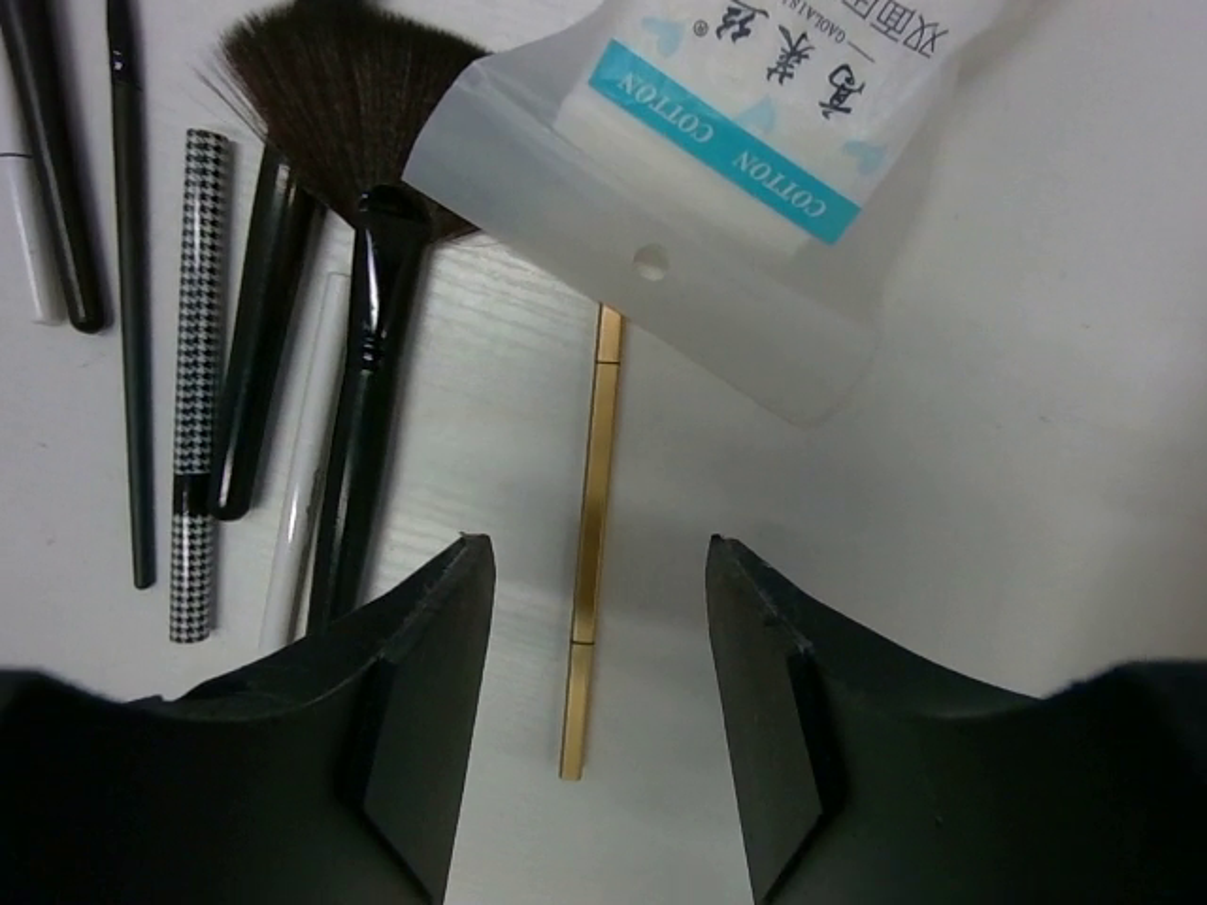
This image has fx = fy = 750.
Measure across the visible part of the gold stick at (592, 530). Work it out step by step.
True span: about 12.7 cm
Edge pixels: (571, 780), (612, 312)
Span in pixels = sqrt((612 - 571)^2 + (780 - 312)^2) = 470 px
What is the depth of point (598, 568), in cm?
19.5
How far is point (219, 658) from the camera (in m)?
0.20
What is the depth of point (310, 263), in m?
0.18
